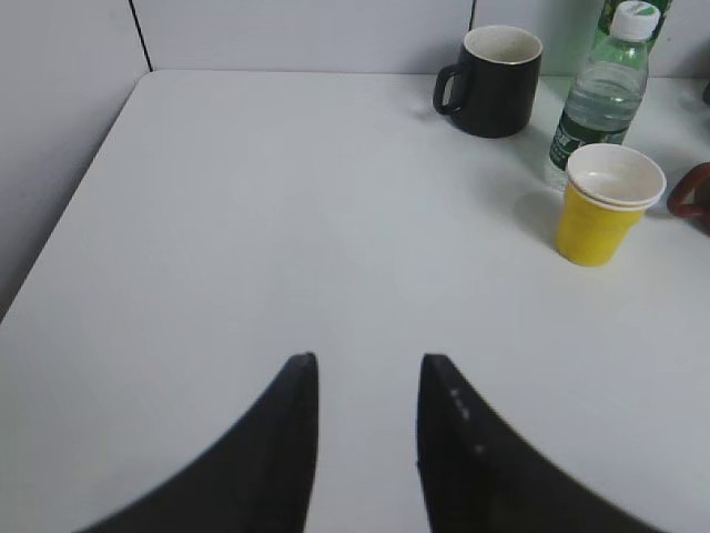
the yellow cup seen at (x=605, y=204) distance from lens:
416 mm
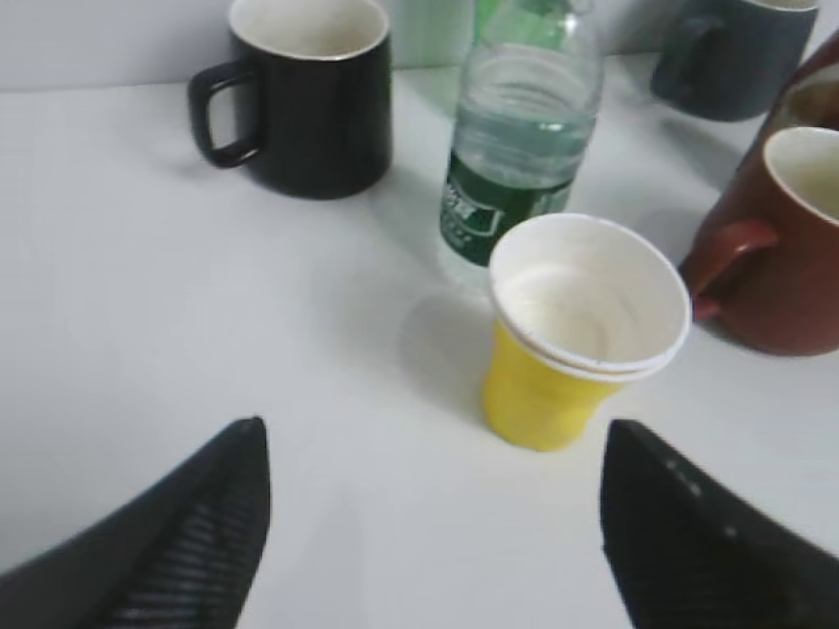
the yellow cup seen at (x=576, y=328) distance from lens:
260 mm
